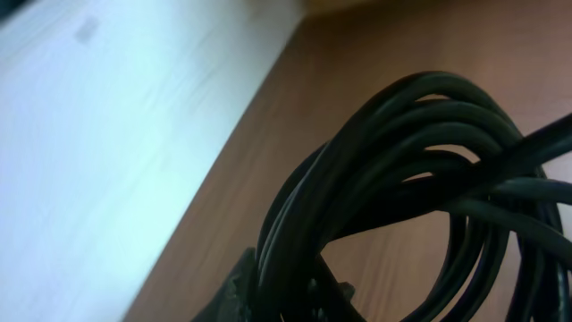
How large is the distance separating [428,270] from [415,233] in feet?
0.163

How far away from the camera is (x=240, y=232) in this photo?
50.5 cm

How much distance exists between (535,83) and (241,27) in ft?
1.969

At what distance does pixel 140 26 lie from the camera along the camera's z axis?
1.668ft

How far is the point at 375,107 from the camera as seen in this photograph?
0.092 meters

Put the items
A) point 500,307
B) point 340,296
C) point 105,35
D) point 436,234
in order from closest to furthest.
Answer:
1. point 340,296
2. point 500,307
3. point 436,234
4. point 105,35

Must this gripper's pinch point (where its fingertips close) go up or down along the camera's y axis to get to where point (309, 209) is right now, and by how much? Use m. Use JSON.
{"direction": "up", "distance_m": 0.020}

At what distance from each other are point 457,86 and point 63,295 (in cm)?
56.0

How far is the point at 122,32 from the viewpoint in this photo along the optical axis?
1.591 feet

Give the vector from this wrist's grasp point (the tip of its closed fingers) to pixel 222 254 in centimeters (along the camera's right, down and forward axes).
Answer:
(-10.7, 12.4, 39.8)

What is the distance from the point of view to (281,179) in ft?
1.764

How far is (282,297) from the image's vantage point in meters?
0.079

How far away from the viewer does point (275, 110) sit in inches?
26.85

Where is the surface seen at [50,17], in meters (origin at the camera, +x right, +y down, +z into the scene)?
(-0.335, -0.204, 0.407)

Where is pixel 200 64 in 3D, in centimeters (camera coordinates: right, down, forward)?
(-18.3, -20.6, 61.7)

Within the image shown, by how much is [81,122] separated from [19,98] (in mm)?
76

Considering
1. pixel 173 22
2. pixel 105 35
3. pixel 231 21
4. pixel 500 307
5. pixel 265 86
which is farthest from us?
pixel 265 86

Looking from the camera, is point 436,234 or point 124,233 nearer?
point 436,234

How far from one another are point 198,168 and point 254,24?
403 millimetres

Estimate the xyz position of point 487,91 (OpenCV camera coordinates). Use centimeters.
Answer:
(32.2, -11.2, 46.0)

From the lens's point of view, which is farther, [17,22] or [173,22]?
[173,22]

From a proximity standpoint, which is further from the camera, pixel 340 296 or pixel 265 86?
pixel 265 86

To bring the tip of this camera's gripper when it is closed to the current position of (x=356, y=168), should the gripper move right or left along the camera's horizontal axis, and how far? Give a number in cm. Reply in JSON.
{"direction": "right", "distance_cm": 2.3}

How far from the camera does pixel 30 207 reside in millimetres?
395

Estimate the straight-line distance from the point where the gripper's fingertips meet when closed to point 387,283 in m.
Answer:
0.311

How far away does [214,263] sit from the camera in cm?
48.9

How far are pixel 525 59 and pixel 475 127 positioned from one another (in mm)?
511
